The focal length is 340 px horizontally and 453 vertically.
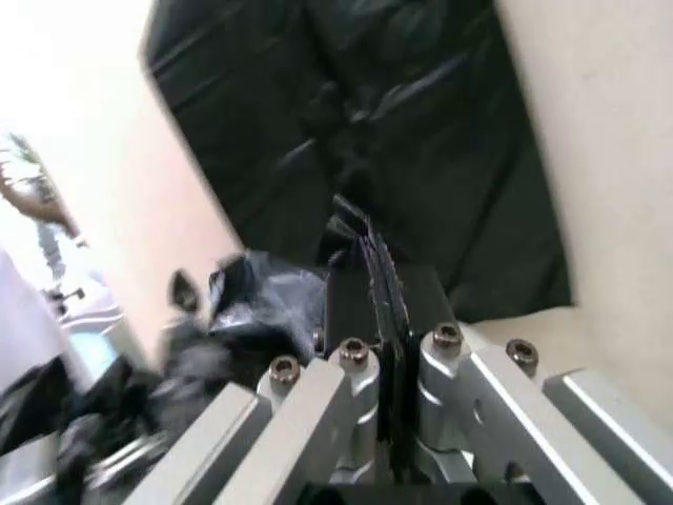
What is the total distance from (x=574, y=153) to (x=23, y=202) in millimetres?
1371

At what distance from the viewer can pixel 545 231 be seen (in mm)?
297

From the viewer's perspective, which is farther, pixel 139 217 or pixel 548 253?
pixel 139 217

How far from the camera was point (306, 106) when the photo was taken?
36.5 cm

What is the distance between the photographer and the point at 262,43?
348 mm

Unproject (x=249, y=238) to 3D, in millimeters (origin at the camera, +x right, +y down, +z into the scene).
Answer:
(-96, -15, 391)

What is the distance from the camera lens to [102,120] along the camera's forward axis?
1.737 feet

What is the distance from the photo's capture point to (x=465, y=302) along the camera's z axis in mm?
376

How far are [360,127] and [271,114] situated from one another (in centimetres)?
9.5

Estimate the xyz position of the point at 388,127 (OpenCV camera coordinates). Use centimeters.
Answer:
(5.6, -9.7, 34.5)

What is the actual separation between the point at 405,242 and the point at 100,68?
18.93 inches

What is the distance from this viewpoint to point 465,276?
365 mm

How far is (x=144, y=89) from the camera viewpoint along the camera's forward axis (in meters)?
0.481

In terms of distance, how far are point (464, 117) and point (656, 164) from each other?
0.554 ft

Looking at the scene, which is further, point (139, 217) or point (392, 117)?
point (139, 217)

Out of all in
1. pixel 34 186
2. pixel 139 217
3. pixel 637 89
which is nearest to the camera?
pixel 637 89

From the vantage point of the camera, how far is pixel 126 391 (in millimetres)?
818

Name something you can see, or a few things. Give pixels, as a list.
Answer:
- garbage bag [381, 277]
